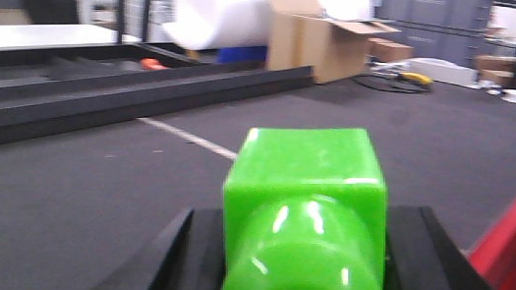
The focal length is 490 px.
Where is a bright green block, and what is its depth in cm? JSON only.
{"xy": [304, 202], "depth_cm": 9.7}
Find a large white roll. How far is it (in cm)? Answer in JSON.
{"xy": [241, 5], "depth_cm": 193.5}
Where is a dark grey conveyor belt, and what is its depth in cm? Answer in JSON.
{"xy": [93, 193], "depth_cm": 86.2}
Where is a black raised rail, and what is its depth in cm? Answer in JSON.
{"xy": [143, 93], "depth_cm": 123.6}
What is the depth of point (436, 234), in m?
0.107
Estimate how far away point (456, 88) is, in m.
2.074
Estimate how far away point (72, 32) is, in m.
2.557
